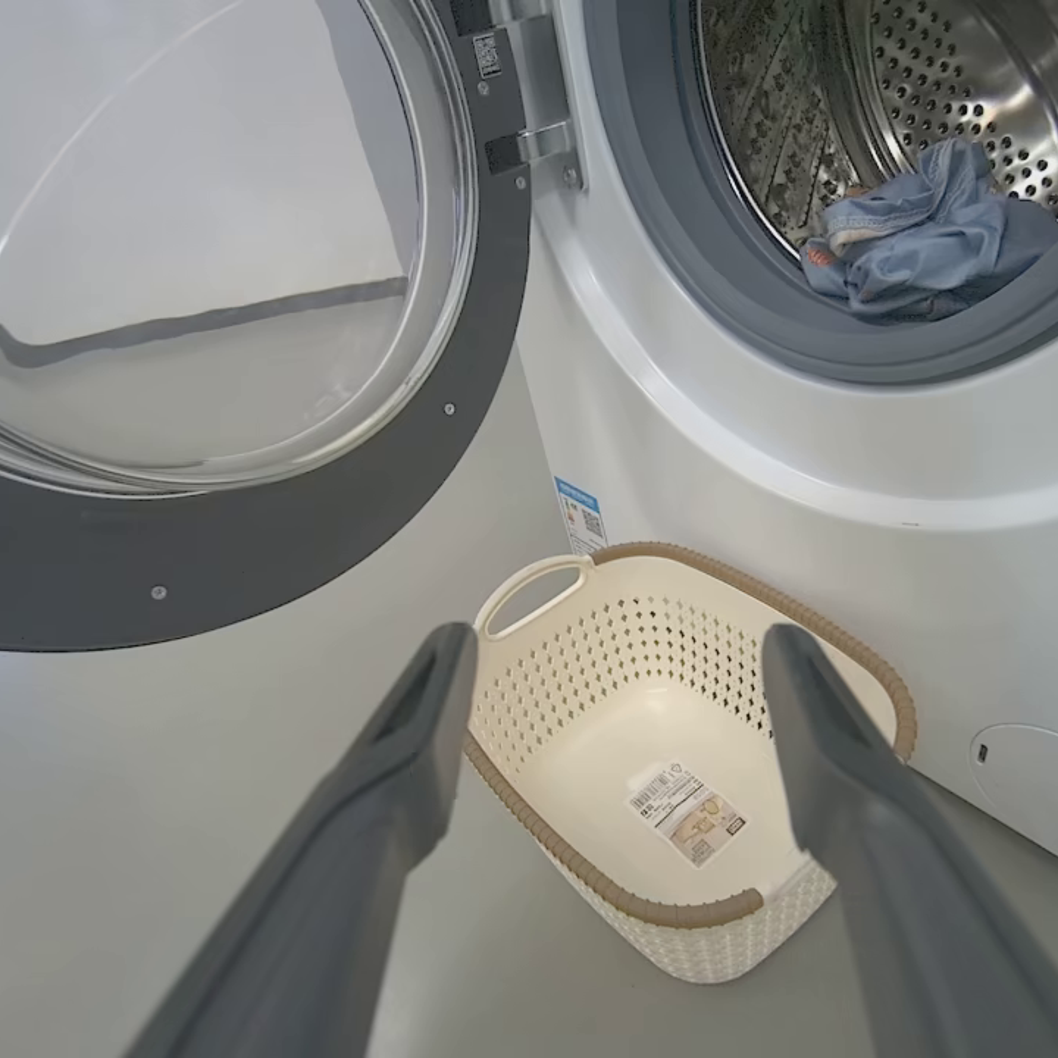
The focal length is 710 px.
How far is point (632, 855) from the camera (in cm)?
49.3
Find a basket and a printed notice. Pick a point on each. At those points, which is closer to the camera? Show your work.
Basket: pixel (619, 736), depth ≈ 58.0 cm
Printed notice: pixel (678, 805), depth ≈ 51.8 cm
Comparison: 51.8 < 58.0
Closer: printed notice
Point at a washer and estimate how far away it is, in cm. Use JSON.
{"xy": [1030, 501], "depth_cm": 33.2}
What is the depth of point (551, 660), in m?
0.563
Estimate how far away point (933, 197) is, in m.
0.383
